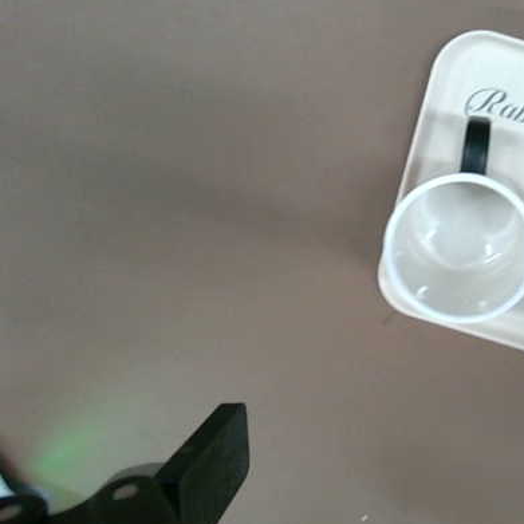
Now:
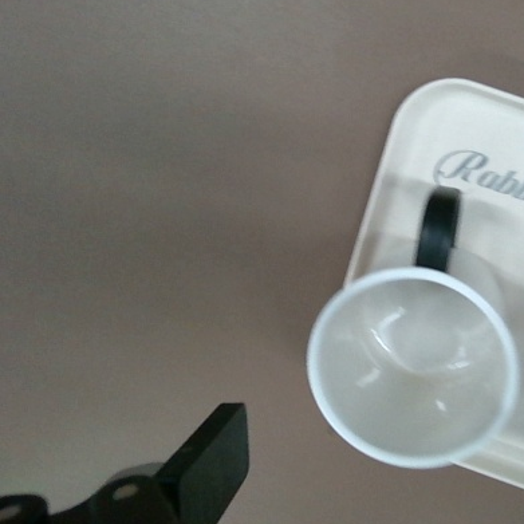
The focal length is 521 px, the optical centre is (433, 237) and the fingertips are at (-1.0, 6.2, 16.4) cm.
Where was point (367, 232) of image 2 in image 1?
[413, 158]
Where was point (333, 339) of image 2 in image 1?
[399, 236]
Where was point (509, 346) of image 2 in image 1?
out of view
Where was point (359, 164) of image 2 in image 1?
[406, 103]
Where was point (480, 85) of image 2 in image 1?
[501, 34]
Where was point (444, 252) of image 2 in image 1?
[482, 165]
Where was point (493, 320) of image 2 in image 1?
[522, 211]
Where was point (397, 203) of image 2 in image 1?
[436, 133]
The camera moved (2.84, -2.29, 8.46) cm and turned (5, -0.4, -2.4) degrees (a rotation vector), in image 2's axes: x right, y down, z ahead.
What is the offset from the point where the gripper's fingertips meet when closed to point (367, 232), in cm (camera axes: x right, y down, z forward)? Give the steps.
Match in image 1: (413, 158)
Lens distortion: small
Without the rotation = (413, 158) rotated by (-5, 0.4, 2.4) degrees = (419, 203)
Disparity in x = 419 - 367 = 52 px
Pixels from centre = 419 - 433 = -14 px
Depth = (focal length * move right - pixels from centre * move ahead) / disparity = (521 * 2.84 - (-14) * 8.46) / 52 = (1479.64 - (-118.44)) / 52 = 1598.08 / 52 = 30.7 cm
Right of the camera = (x - centre x) * depth / focal length = (367 - 433) * 30.7 / 521 = -3.9 cm
Down from the camera = (y - centre y) * depth / focal length = (232 - 237) * 30.7 / 521 = -0.3 cm
Offset = (right, down, depth) - fingertips = (-3.9, -0.3, 30.7) - (-1.0, 6.2, 16.4) = (-2.9, -6.5, 14.3) cm
Between the fingers? no
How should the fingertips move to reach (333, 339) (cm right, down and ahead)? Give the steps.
Match in image 1: (399, 236)
Lens distortion: small
Without the rotation = (399, 236) rotated by (-5, 0.4, 2.4) degrees = (402, 280)
Disparity in x = 402 - 333 = 69 px
Pixels from centre = 402 - 433 = -31 px
Depth = (focal length * move right - pixels from centre * move ahead) / disparity = (521 * 2.84 - (-31) * 8.46) / 69 = (1479.64 - (-262.26)) / 69 = 1741.9 / 69 = 25.2 cm
Right of the camera = (x - centre x) * depth / focal length = (333 - 433) * 25.2 / 521 = -4.8 cm
Down from the camera = (y - centre y) * depth / focal length = (339 - 237) * 25.2 / 521 = 4.9 cm
Offset = (right, down, depth) - fingertips = (-4.8, 4.9, 25.2) - (-1.0, 6.2, 16.4) = (-3.8, -1.3, 8.8) cm
Between the fingers? no
